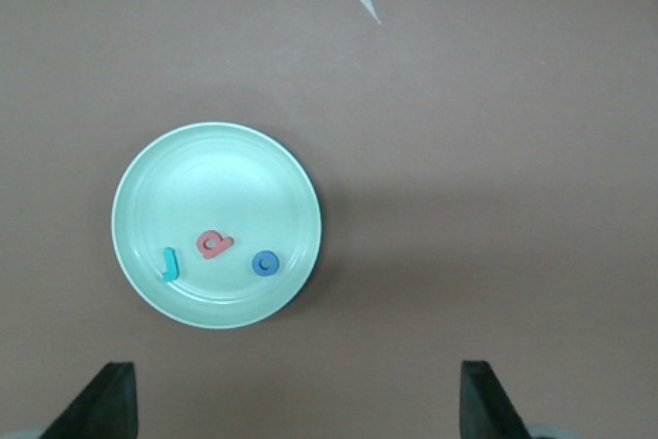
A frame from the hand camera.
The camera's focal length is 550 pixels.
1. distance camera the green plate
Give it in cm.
Somewhere near 53.6 centimeters.
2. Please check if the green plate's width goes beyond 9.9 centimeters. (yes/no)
yes
